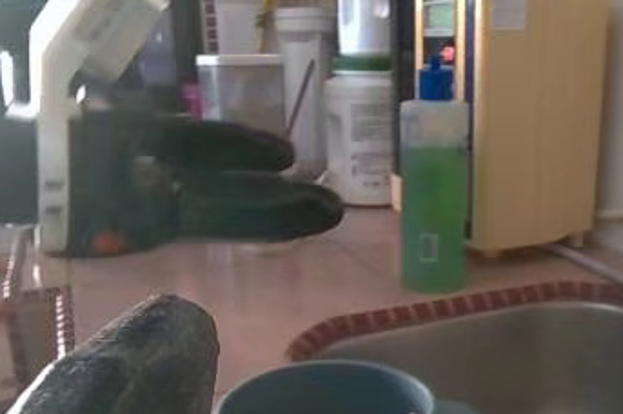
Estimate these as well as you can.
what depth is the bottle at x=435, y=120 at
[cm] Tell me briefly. Approximately 63.9cm.
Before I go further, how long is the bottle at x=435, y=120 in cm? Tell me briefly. It comes to about 20.8cm.
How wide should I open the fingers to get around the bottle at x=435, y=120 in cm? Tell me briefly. The bottle at x=435, y=120: about 5.9cm.
